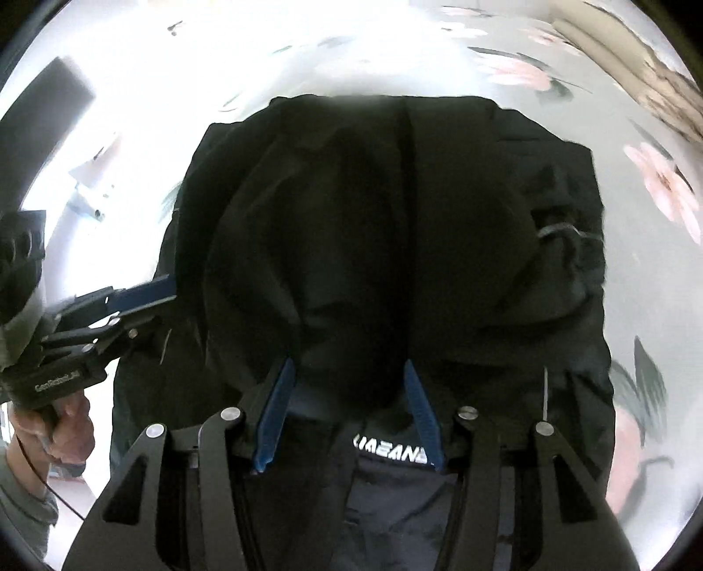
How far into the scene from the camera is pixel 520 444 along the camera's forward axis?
61 mm

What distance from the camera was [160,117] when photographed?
0.59 m

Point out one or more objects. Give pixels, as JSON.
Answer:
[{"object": "bedsheet", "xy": [571, 75]}, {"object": "white-lettered neck label", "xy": [391, 455]}]

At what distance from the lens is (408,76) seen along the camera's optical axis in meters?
0.29

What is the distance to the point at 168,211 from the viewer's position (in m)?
0.32

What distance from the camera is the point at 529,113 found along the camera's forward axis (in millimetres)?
216

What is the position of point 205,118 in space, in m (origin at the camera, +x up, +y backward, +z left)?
(0.362, -0.414, 0.298)

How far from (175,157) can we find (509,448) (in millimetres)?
581

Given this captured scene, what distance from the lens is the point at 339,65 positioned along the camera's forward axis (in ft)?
1.14

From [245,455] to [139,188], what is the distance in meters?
0.58

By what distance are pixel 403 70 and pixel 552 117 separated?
0.22m

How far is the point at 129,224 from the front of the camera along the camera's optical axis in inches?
14.04

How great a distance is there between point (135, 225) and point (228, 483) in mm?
481

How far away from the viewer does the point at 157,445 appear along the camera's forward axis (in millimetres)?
57

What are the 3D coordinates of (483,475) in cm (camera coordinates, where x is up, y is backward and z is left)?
(-4.6, -5.1, -3.4)
